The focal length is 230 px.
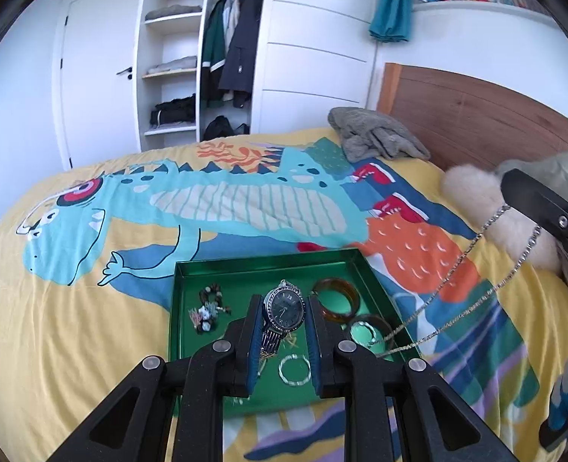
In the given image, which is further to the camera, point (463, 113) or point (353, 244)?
point (463, 113)

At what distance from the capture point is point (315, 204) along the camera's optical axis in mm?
539

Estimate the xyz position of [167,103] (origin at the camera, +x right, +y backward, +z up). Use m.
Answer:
(-0.755, -1.216, 0.839)

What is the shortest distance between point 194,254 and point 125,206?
0.28 m

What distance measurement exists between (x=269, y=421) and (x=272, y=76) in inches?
56.30

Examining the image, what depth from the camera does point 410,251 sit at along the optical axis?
40.3 centimetres

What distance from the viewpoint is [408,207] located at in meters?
0.49

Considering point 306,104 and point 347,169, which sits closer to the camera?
point 347,169

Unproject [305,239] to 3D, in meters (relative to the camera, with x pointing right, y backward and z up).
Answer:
(0.038, -0.422, -0.015)

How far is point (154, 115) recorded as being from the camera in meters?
1.22

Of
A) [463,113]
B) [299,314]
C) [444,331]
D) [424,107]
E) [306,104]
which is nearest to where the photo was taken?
[299,314]

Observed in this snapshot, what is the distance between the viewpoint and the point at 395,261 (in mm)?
381

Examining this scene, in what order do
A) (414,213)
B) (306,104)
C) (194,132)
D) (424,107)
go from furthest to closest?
(194,132), (306,104), (424,107), (414,213)

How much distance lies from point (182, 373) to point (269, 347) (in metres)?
0.05

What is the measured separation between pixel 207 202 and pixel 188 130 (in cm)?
117.2

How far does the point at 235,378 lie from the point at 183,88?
6.325 ft

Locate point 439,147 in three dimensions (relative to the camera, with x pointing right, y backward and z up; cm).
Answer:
(66.0, -78.0, 36.2)

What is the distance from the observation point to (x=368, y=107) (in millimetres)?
1306

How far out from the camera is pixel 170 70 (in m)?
1.02

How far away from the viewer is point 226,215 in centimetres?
46.1

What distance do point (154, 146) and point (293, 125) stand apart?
92.3 cm

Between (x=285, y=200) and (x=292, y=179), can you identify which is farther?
(x=292, y=179)

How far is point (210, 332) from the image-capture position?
0.882ft
